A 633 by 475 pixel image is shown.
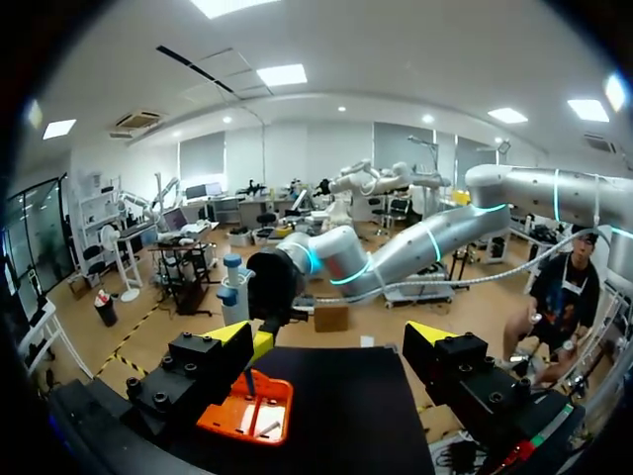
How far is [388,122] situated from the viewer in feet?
13.852

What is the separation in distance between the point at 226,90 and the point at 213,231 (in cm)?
326.3

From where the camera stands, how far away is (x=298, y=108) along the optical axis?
3395 millimetres

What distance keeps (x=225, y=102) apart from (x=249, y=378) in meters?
4.027

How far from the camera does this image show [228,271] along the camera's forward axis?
0.596ft

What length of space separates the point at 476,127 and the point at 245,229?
17.028 ft

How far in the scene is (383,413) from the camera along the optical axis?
340 millimetres

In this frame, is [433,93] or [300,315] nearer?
[300,315]

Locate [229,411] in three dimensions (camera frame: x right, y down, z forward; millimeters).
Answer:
(-216, 366, 324)

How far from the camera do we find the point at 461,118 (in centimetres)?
282.6

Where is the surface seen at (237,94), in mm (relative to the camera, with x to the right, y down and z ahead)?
(-1424, -2456, 2483)

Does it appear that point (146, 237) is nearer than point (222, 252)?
No

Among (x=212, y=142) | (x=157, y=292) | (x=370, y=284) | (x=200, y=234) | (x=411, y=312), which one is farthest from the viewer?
(x=212, y=142)

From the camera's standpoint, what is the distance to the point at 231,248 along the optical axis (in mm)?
3414

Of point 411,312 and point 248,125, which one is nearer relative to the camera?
point 411,312

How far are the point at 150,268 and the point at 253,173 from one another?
332.0 centimetres

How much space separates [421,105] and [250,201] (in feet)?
11.551

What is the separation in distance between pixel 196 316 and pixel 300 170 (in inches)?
157.12

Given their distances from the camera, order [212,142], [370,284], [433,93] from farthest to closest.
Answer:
[212,142] → [433,93] → [370,284]

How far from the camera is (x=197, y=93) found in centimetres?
202.2

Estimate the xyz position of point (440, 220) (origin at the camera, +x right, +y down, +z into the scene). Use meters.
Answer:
(0.254, -0.061, 0.417)

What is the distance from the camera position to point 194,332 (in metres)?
1.471

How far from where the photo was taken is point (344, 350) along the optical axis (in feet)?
1.745
